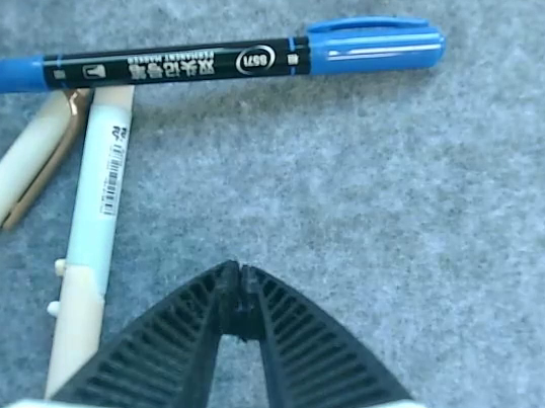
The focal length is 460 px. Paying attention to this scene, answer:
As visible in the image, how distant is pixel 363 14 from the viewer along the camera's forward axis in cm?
14.6

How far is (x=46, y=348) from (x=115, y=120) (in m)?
0.072

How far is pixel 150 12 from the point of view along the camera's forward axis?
0.493ft

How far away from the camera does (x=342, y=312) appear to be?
0.136m

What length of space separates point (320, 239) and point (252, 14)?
76 mm

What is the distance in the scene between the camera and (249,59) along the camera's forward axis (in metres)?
0.129

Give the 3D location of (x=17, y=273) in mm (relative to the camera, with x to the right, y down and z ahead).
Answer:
(-80, 22, 144)

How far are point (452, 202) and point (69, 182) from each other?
0.119 metres

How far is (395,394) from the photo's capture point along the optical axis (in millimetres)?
81

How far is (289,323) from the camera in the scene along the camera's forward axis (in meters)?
0.102

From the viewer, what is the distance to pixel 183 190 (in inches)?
5.62

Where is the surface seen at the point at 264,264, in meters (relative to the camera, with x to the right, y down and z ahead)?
(-0.002, 0.018, 0.139)

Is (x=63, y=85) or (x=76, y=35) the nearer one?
(x=63, y=85)

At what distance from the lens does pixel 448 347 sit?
5.23 inches

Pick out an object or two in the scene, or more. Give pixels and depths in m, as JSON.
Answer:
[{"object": "pale blue pen", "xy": [98, 197], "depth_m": 0.135}, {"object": "blue marker", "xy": [209, 57], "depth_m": 0.128}, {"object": "beige pen", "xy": [6, 189], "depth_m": 0.140}]
